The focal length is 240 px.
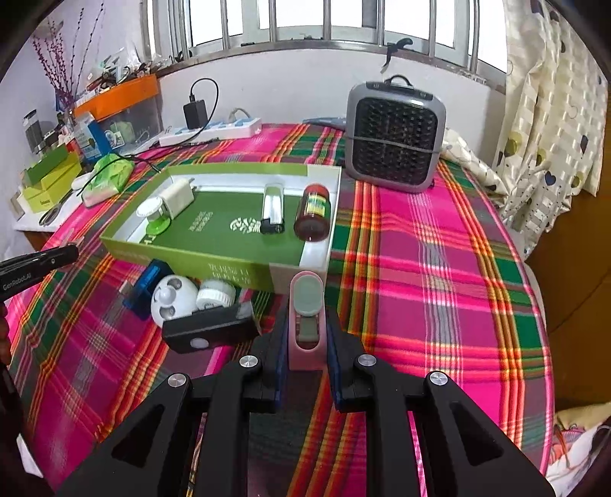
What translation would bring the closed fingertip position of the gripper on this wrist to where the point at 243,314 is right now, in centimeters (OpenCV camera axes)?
(-3.8, -0.1, 0.8)

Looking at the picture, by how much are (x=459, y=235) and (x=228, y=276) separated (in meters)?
0.240

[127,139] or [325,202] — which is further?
[127,139]

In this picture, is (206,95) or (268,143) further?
(206,95)

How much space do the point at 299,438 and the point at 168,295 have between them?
0.426 feet

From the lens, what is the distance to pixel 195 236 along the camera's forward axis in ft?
0.730

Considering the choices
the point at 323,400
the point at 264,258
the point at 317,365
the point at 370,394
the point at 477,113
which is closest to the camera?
the point at 370,394

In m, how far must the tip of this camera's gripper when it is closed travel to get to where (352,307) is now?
0.053

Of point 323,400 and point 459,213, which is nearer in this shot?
point 323,400

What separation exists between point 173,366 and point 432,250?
245 millimetres

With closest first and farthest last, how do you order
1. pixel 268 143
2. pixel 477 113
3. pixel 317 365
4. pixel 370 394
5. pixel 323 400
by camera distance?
pixel 370 394 < pixel 317 365 < pixel 323 400 < pixel 268 143 < pixel 477 113

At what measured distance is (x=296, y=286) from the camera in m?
0.117

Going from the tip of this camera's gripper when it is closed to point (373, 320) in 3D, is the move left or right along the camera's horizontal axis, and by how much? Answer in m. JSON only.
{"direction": "right", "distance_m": 0.049}

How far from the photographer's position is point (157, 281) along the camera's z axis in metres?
0.170

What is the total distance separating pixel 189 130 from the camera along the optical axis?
0.442 m

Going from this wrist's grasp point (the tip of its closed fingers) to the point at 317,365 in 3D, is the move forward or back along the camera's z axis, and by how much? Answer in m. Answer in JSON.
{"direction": "back", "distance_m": 0.027}

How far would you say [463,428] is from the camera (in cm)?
4.3

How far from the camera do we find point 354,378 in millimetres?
73

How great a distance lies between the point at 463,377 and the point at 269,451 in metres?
0.137

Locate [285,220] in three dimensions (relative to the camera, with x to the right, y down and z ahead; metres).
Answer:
(-0.019, -0.036, 0.234)

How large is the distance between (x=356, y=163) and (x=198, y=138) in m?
0.372

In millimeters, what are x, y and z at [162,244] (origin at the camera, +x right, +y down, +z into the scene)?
(-150, -13, 217)

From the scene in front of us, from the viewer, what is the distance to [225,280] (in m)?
0.162

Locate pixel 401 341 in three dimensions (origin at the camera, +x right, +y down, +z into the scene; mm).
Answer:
(69, 59, 147)

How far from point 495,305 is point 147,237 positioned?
36.4 cm

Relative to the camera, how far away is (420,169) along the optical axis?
235mm

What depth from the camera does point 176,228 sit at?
23.3 centimetres
